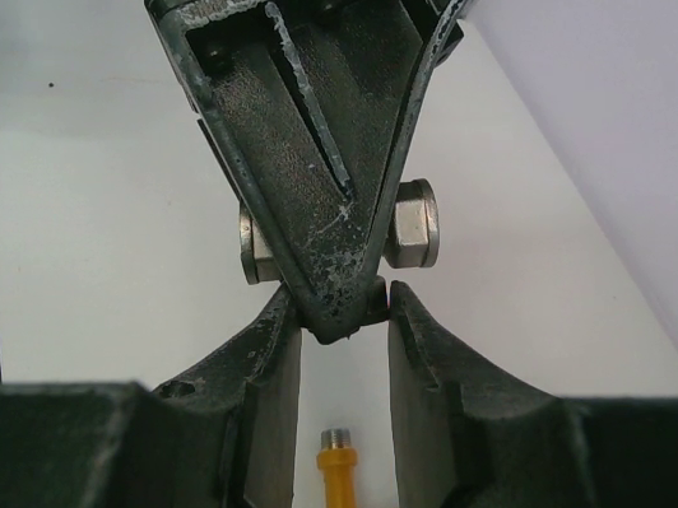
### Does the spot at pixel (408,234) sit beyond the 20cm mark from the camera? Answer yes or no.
no

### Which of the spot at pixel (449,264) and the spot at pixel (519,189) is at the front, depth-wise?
spot at pixel (449,264)

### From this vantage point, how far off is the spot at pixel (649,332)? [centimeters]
60.9

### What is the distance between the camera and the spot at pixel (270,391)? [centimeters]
7.8

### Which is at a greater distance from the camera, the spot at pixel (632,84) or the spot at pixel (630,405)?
spot at pixel (632,84)

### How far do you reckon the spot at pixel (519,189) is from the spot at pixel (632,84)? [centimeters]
21.3

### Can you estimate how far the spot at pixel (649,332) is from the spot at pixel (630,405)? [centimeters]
68.8

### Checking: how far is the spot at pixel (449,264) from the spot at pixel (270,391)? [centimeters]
43.9

